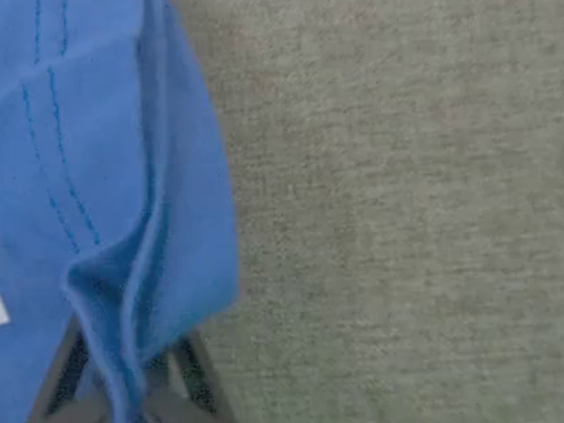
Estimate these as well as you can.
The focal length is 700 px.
Taking depth into account, the surface at (459, 248) and the surface at (436, 17) are four centimetres apart.
The distance from the camera to the surface at (4, 9) is twelve centimetres.
Taking depth into account, the surface at (490, 271) and the surface at (4, 9) are ten centimetres apart.
Judging by eye, the surface at (372, 183) is thirteen centimetres from the camera.
distance from the surface at (372, 183) to the surface at (228, 66) is roughly three centimetres
The range from the camera to the surface at (228, 66) is fourteen centimetres.
Along the camera's viewing axis, the surface at (490, 271) is twelve centimetres out.
The range from the camera to the surface at (436, 17) is fourteen centimetres.
